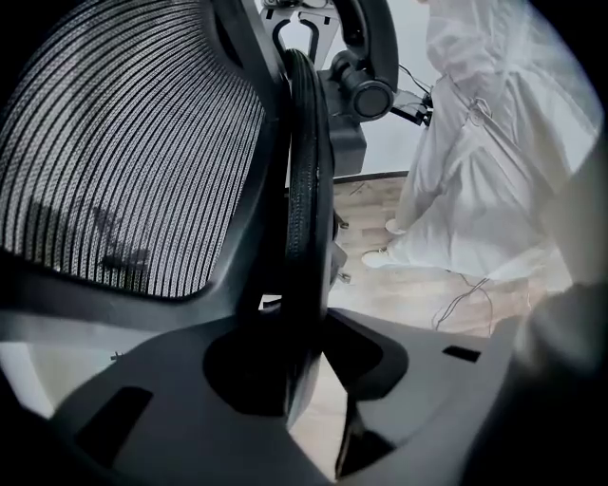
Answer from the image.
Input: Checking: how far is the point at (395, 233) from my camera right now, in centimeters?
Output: about 89.2 cm
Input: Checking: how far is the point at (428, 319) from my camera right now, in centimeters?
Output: about 71.7 cm
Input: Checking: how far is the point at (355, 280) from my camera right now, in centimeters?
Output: about 96.0 cm
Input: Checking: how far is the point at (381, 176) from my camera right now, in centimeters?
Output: about 98.4 cm
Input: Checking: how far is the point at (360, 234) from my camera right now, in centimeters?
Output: about 99.2 cm
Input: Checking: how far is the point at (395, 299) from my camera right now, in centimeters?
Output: about 83.4 cm
